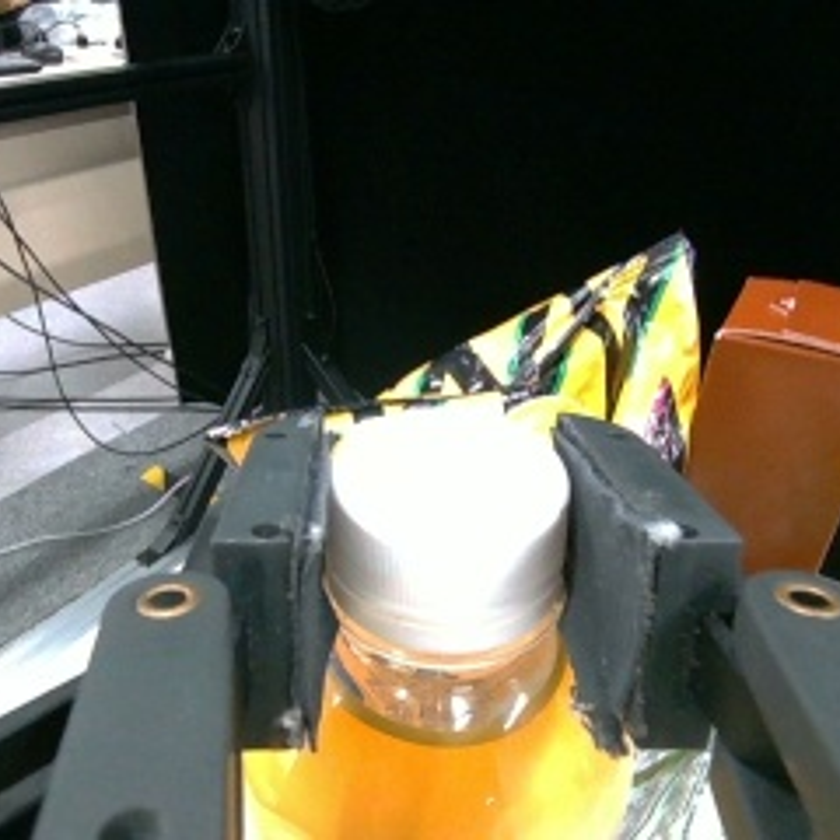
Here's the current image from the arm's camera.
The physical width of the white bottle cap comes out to 2.5 centimetres.
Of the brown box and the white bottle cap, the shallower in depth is the white bottle cap.
